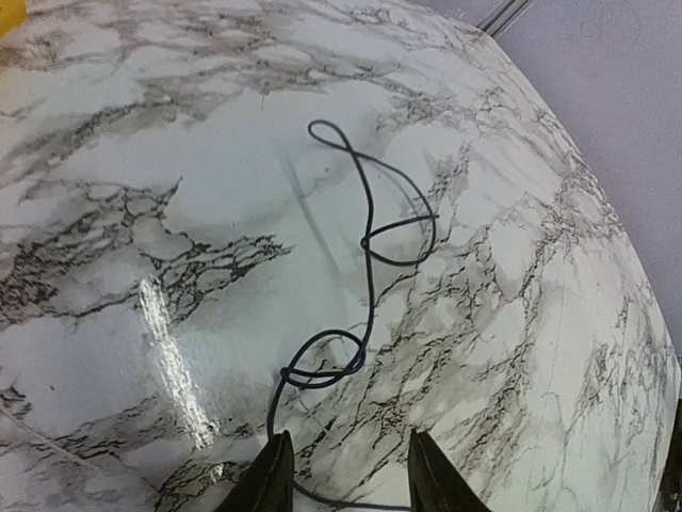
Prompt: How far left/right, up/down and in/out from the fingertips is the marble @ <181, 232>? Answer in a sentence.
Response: Relative to the gripper's fingertips, the marble @ <181, 232> is positioned 6.8 centimeters to the left, 4.3 centimeters up and 6.5 centimeters forward.

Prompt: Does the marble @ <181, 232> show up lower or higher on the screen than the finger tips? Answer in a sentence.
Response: The marble @ <181, 232> is higher in the frame.

